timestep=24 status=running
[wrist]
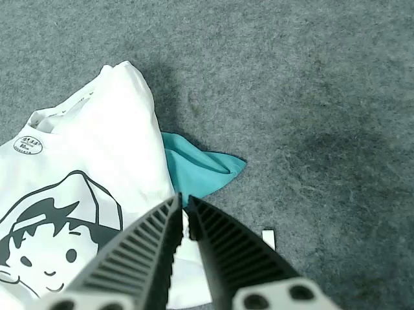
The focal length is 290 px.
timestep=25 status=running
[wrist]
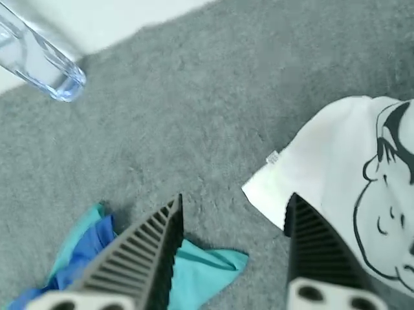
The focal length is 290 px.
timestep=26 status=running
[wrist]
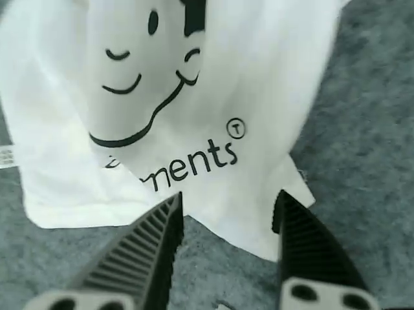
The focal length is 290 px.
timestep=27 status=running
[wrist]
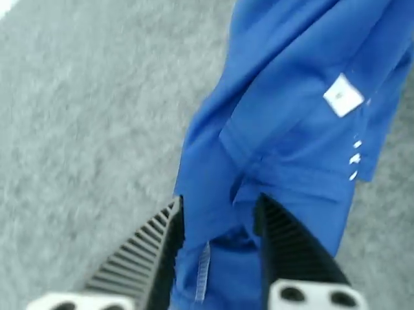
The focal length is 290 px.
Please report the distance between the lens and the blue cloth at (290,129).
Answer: 188 mm.
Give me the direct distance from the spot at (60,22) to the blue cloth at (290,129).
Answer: 312 mm.
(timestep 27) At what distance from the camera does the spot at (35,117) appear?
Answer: 299 mm.
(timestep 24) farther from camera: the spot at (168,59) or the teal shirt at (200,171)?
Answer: The spot at (168,59).
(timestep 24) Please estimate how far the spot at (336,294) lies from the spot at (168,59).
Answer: 290 mm.
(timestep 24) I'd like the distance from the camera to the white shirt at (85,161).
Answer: 283 mm.
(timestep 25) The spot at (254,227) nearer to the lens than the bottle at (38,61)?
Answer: Yes.
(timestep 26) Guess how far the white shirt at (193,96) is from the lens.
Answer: 171 mm.
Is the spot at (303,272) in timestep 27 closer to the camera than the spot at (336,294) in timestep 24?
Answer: Yes.
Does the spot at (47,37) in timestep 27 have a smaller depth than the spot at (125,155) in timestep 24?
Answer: No.
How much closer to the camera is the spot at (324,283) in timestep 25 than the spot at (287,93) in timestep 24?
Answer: 219 mm.
